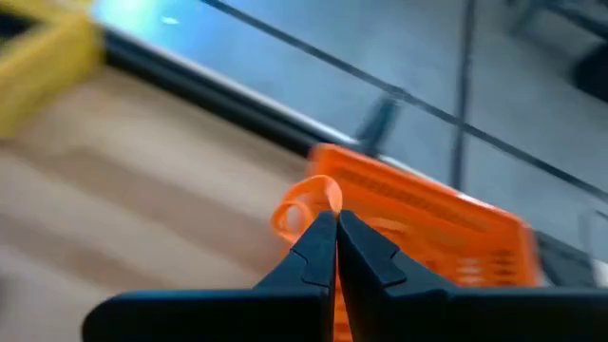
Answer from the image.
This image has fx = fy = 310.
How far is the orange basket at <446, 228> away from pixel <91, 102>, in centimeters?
27.9 cm or so.
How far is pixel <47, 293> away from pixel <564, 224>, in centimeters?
205.5 cm or so.
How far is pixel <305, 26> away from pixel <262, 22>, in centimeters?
25.5 cm or so.
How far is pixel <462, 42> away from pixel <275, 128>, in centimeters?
251.9 cm or so.
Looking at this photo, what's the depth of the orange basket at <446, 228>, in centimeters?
22.7 cm, roughly.
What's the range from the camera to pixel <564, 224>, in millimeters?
1591 mm from the camera.
